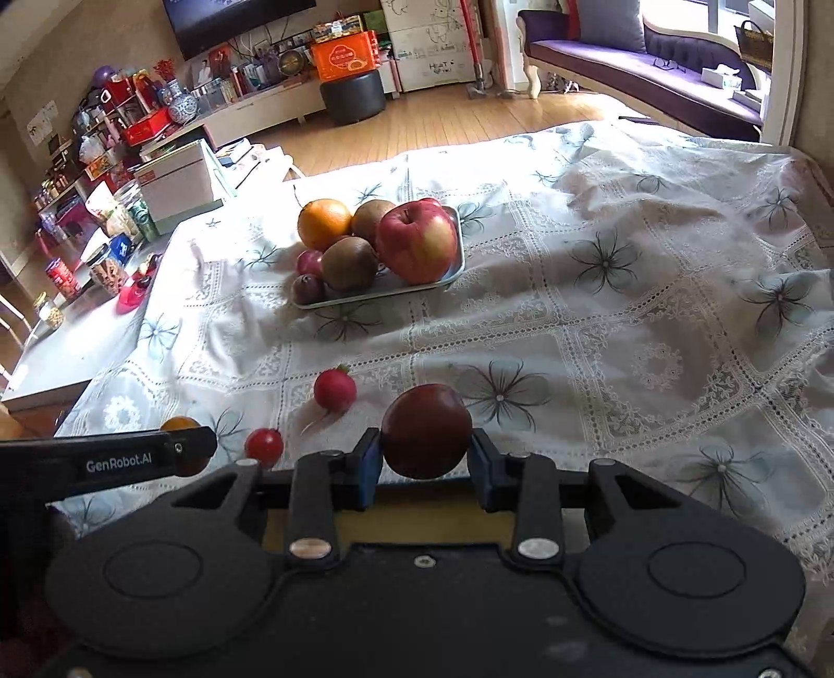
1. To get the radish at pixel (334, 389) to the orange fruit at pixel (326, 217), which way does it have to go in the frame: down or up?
up
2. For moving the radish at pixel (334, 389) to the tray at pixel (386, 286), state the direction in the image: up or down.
up
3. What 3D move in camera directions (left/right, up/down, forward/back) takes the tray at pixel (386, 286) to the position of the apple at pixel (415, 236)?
right by 3.1 cm, up by 3.6 cm, back by 5.9 cm
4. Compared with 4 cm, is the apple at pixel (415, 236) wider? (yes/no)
yes
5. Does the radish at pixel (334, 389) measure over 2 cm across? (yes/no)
yes
